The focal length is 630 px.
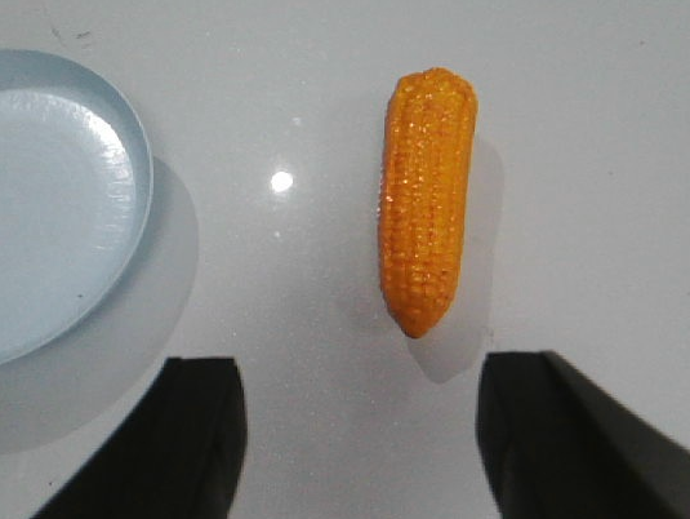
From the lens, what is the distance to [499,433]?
0.099m

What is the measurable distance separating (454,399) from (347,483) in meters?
0.062

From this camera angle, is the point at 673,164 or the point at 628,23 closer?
the point at 673,164

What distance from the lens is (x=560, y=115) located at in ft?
1.124

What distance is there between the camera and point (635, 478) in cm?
7.8

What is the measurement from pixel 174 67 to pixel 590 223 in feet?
0.874

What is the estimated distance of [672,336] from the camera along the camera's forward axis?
0.959 ft

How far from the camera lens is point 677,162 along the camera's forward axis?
1.055 feet

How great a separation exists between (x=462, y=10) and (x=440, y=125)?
0.118 meters

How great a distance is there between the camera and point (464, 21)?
376 millimetres

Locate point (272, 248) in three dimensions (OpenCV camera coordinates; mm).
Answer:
(-39, -6, 343)

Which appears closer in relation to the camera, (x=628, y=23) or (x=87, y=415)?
(x=87, y=415)

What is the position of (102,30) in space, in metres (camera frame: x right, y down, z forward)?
(-0.163, -0.154, 0.423)

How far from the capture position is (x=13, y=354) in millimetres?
339

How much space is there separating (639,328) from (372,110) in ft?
0.595

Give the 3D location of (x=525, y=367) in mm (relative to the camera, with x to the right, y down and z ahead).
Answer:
(30, 18, 106)

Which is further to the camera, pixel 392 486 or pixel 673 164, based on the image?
pixel 673 164

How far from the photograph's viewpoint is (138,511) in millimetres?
78

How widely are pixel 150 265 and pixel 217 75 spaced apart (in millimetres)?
128

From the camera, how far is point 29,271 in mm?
361

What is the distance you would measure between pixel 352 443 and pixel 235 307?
0.092 m

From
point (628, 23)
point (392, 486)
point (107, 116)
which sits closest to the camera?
point (392, 486)

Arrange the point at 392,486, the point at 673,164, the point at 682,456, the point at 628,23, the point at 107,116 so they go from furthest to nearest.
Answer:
the point at 107,116 → the point at 628,23 → the point at 673,164 → the point at 392,486 → the point at 682,456
